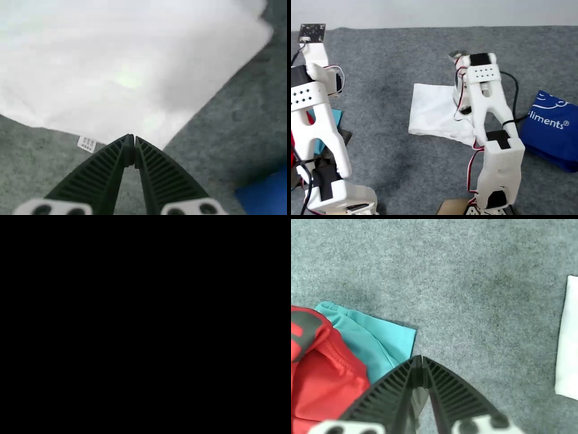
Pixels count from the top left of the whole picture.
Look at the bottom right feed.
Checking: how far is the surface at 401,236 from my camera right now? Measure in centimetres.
27.0 cm.
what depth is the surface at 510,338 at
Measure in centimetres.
25.8 cm.
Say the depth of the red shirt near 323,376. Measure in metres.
0.183 m.
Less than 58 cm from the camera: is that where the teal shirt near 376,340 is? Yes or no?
Yes.
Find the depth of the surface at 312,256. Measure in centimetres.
27.8 cm.
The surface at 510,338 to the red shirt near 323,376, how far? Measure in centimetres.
21.2 cm.
